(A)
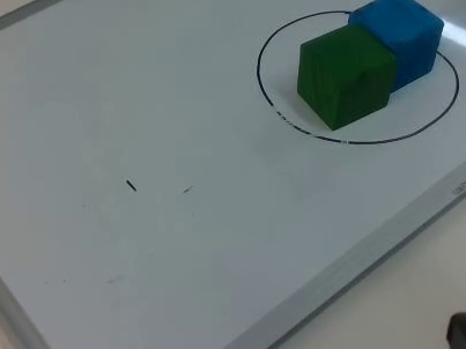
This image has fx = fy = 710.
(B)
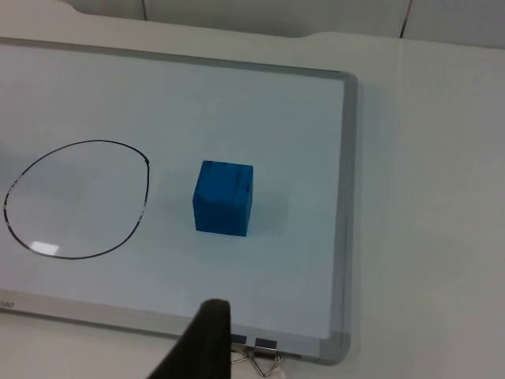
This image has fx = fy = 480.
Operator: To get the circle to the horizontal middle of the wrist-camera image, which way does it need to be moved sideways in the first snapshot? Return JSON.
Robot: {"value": "left"}
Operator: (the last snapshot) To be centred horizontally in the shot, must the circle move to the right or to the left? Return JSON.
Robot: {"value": "right"}
